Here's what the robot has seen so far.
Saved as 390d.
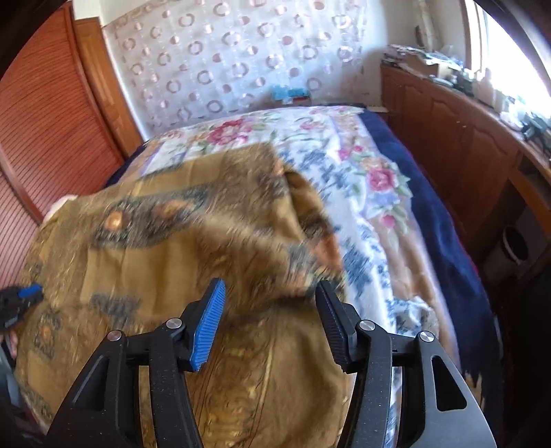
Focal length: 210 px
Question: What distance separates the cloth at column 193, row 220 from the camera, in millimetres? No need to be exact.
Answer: Roughly 197 millimeters.

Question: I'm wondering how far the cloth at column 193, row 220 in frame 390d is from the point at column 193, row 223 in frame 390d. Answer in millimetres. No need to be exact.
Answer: It comes to 4 millimeters.

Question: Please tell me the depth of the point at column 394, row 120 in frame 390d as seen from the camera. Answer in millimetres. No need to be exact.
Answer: The depth is 1425 millimeters.

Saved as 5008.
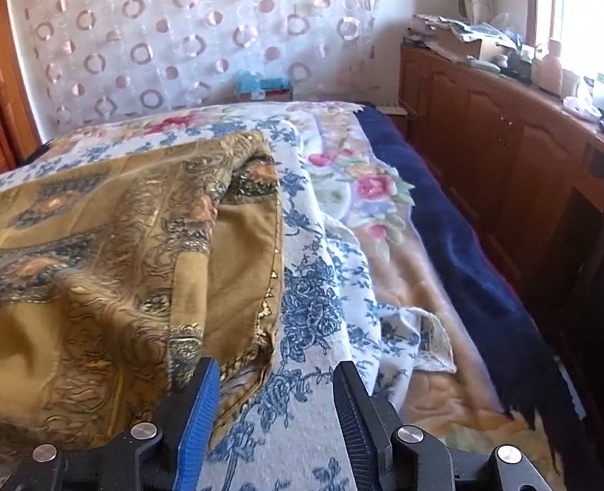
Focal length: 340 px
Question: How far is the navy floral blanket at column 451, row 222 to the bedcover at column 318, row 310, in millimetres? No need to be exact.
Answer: Roughly 626 millimeters in a straight line.

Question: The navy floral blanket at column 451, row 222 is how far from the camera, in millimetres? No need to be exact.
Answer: The depth is 715 millimeters.

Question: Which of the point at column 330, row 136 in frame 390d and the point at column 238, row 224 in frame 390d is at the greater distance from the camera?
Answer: The point at column 330, row 136 in frame 390d lies farther out.

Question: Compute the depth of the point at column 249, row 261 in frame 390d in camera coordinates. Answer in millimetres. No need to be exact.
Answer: It's about 153 millimeters away.

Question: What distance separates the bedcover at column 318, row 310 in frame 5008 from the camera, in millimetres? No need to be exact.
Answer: That's 188 millimeters.

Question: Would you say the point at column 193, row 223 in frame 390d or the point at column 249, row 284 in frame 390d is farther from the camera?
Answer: The point at column 193, row 223 in frame 390d is the farther one.

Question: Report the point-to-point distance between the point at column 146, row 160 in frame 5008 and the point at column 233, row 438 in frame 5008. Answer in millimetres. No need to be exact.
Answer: I'd say 300 millimeters.

